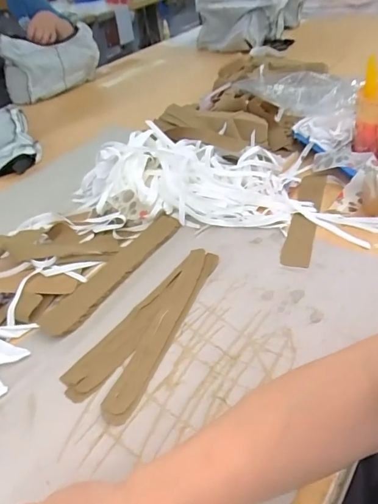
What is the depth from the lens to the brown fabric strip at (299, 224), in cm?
63.4
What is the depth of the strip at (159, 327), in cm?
49.6
